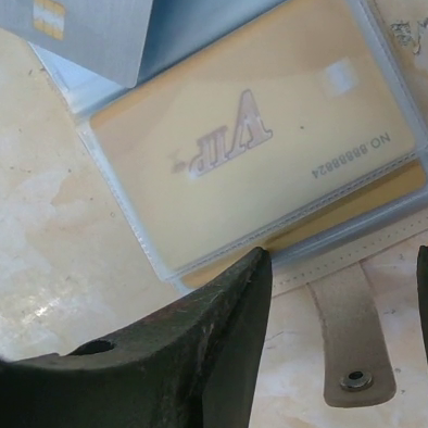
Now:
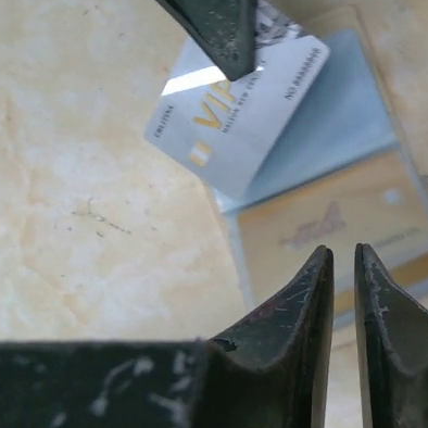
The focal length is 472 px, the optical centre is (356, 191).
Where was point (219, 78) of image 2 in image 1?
out of view
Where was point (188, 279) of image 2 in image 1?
[60, 215]
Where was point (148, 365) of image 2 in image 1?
on the gripper
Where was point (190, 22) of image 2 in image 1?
moved
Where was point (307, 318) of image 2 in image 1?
on the gripper
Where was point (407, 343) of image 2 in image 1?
on the gripper
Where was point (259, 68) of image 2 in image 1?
out of view
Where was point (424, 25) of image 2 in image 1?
out of view
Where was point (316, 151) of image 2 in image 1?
out of view
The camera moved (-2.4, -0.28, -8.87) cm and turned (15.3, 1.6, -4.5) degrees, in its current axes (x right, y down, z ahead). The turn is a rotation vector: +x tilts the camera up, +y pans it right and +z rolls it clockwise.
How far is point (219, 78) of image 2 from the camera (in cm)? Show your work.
In image 1: out of view, so can't triangulate
Depth by eye ≈ 20.0 cm
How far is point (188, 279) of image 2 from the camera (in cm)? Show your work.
In image 1: (60, 215)
Lens distortion: small
With the camera's turn undone = (60, 215) rotated by (-15.3, -1.6, 4.5) degrees = (21, 322)
Disparity in x = 21 - 188 = -167 px
Pixels from centre = 21 - 356 = -335 px
Depth = (focal length · move right - pixels from centre · move ahead) / disparity = (472 · (-2.4) - (-335) · (-8.87)) / (-167) = (-1132.8 - 2971.45) / (-167) = -4104.25 / (-167) = 24.6 cm
